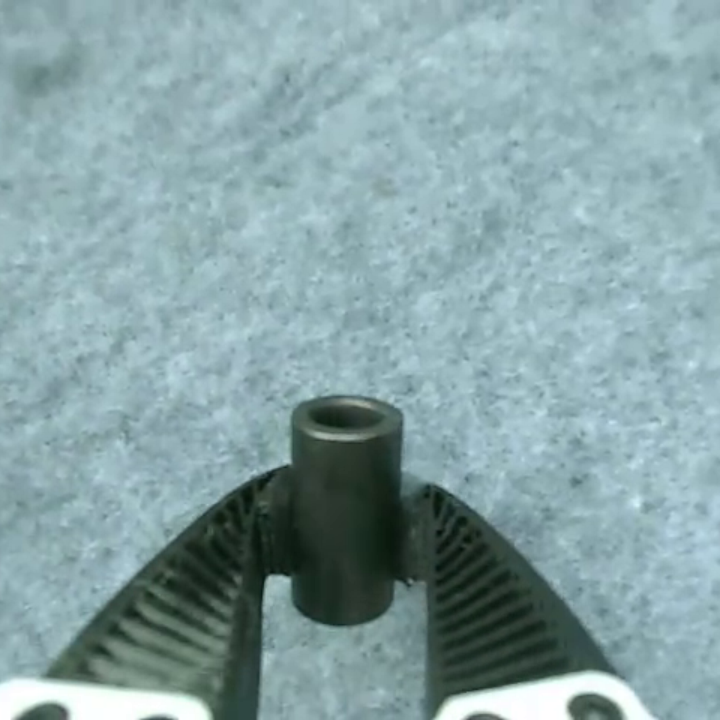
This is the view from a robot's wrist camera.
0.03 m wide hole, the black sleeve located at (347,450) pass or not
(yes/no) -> Yes
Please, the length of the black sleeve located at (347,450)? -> 3.9 cm
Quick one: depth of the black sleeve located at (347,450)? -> 10.3 cm
